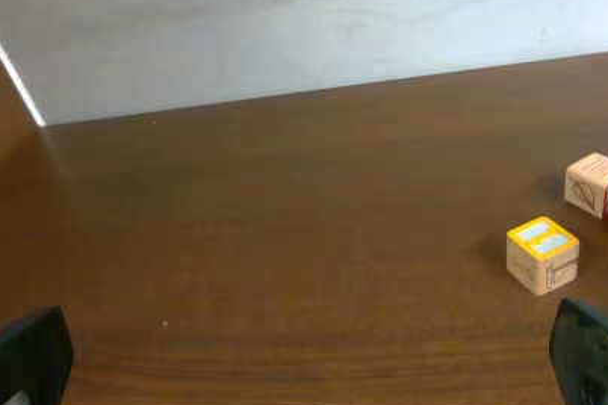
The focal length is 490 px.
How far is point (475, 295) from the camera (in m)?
0.306
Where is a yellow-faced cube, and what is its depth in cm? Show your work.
Position in the image: (543, 245)
Endpoints: (510, 271), (575, 238)
Span in pixels = √((575 - 510)² + (271 - 238)²) = 73 px
Actual span ≈ 4.3 cm
Distance from the camera = focal length × actual span / span in pixels = 490 × 4.3 / 73 = 28.9 cm
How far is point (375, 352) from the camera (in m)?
0.285
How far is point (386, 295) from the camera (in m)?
0.320
